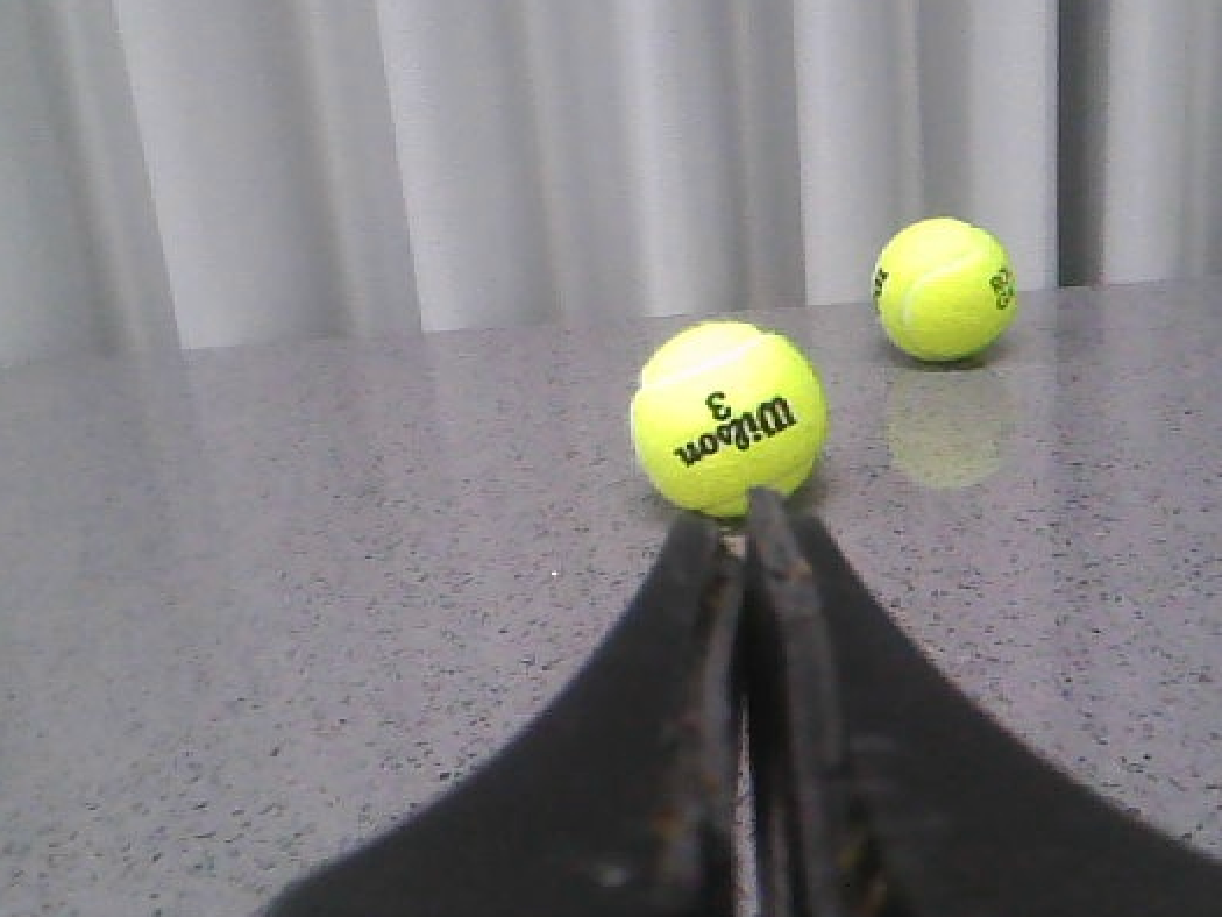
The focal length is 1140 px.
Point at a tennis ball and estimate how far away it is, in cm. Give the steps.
Position in the image: (729, 401)
Edge pixels: (639, 460), (814, 373)
Span in the image = √((814 - 639)² + (460 - 373)²) = 195 px
Physical span ≈ 6.7 cm
Depth = focal length × physical span / span in the image = 1140 × 6.7 / 195 = 39.2 cm
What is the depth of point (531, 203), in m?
0.680
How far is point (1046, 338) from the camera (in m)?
0.576
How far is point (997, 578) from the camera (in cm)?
34.8
